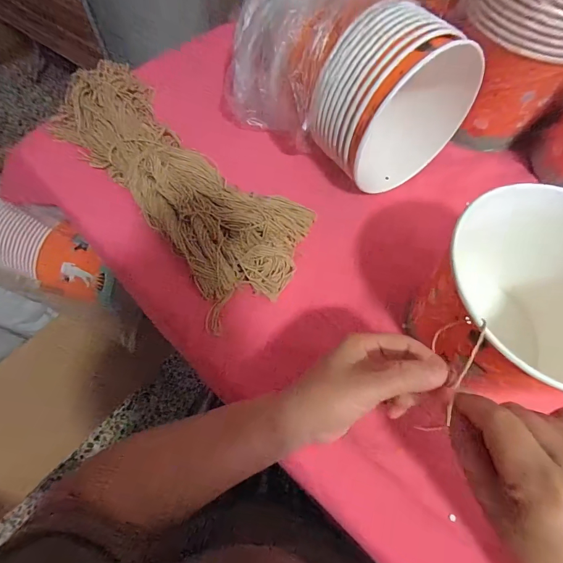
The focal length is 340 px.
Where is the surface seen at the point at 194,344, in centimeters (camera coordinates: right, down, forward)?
(-8.8, 6.3, 34.7)

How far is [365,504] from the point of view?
303mm

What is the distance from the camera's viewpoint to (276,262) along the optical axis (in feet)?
1.182

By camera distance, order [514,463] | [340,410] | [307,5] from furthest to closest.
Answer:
[307,5] > [340,410] > [514,463]

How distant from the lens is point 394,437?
31.9 cm

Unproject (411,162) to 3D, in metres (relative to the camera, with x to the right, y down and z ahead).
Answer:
(0.165, -0.152, 0.443)

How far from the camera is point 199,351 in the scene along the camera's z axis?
1.134 feet

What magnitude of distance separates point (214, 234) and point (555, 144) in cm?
43.3

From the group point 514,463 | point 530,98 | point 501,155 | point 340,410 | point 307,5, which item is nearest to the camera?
point 514,463

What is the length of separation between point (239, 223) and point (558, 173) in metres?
0.409

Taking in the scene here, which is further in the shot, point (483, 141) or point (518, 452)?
point (483, 141)

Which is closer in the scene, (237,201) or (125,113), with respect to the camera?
(237,201)

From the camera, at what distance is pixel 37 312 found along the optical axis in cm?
78.7

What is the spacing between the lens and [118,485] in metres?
0.265

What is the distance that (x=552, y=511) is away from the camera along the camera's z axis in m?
0.165

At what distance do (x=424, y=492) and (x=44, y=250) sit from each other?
2.067 ft

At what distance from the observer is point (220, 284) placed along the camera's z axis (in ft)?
1.182

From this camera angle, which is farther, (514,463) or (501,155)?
(501,155)

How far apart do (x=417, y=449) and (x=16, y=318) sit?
875 millimetres

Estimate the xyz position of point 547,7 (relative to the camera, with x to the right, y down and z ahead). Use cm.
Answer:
(28.0, -28.9, 36.8)

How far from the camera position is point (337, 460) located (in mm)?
319

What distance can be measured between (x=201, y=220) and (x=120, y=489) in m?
0.254

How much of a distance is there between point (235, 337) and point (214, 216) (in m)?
0.132
